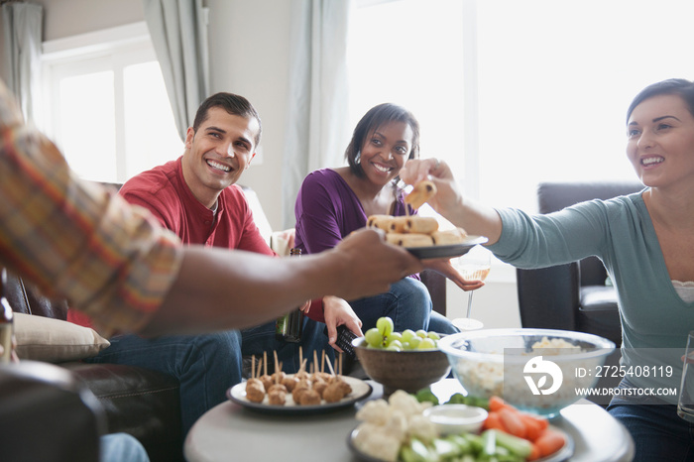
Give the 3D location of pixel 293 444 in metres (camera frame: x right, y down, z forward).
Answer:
(-0.09, 0.36, 0.98)

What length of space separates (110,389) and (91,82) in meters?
4.84

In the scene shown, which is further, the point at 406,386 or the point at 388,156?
the point at 388,156

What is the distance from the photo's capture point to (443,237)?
1.16 metres

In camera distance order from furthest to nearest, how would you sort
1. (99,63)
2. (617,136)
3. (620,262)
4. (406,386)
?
(99,63) > (617,136) > (620,262) > (406,386)

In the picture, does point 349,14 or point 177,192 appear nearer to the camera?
point 177,192

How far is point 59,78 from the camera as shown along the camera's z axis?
5.89 metres

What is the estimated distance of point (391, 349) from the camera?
46.6 inches

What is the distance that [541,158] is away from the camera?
11.8 feet

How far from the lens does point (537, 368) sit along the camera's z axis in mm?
1029

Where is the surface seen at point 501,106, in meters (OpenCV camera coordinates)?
(0.98, -0.79, 3.70)

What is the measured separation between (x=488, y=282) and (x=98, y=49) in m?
4.11

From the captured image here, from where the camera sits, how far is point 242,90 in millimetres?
4531

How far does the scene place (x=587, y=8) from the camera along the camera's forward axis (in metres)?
3.43

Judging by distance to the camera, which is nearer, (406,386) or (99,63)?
(406,386)

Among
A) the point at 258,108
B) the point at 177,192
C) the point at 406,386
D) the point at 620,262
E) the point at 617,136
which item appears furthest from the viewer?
the point at 258,108

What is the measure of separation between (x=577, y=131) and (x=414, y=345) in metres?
2.75

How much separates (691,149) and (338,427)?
3.86 feet

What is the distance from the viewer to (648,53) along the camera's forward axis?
3.33 metres

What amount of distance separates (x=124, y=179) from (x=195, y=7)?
5.79ft

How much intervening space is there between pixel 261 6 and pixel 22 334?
3.38 meters

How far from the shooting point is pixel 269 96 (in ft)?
14.4

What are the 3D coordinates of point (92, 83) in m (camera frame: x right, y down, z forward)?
(-2.48, -1.43, 5.70)
